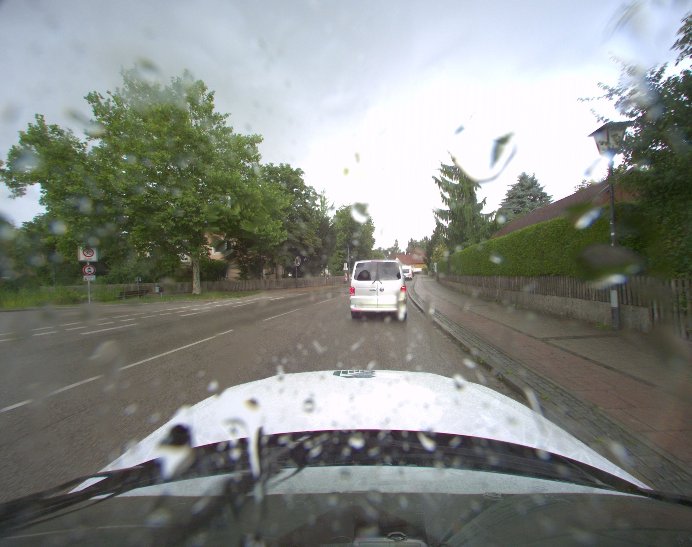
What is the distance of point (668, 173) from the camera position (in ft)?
13.8

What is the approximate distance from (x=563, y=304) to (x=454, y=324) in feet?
9.78

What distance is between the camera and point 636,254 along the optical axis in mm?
5303

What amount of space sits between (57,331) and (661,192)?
576 inches

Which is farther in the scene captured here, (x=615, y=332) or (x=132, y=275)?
(x=132, y=275)

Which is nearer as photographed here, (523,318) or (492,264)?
(523,318)

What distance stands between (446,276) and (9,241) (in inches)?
2040

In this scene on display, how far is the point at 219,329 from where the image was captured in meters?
7.37

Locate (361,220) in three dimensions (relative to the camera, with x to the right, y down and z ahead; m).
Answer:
(1.84, -8.92, 45.72)

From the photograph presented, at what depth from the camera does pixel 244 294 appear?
768 inches

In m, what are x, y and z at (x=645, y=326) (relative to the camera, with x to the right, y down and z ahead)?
(5.43, 0.99, 4.78)

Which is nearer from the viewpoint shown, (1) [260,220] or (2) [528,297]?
(2) [528,297]

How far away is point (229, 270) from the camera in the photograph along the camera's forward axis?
26.0 metres

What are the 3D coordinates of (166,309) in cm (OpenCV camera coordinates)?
(-858, 175, 1206)

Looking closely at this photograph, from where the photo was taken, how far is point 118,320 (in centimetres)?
936

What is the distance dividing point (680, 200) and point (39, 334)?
14359 millimetres

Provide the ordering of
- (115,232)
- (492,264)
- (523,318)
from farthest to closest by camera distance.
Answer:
1. (115,232)
2. (492,264)
3. (523,318)

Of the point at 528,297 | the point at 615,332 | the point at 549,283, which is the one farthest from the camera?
the point at 528,297

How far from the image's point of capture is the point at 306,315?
378 inches

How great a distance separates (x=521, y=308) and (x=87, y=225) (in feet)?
65.0

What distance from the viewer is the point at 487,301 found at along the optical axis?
10.9 meters

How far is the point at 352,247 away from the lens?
47.2 meters

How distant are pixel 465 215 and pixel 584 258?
1278 centimetres
